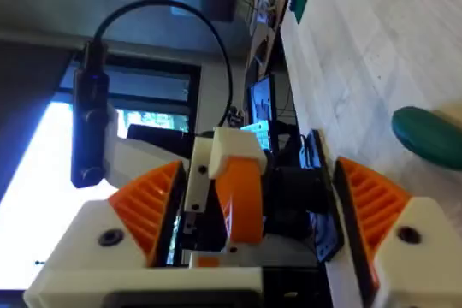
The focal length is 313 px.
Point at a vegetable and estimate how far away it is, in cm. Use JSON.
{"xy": [442, 137], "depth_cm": 21.5}
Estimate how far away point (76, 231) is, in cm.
11.6
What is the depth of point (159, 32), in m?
3.10
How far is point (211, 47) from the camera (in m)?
3.29
